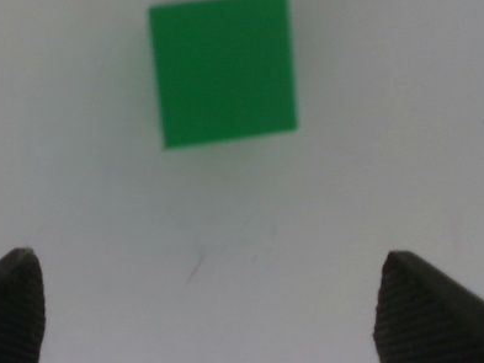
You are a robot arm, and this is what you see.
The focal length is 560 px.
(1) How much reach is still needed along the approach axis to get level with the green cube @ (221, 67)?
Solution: About 94 millimeters.
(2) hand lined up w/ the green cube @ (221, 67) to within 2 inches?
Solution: Yes
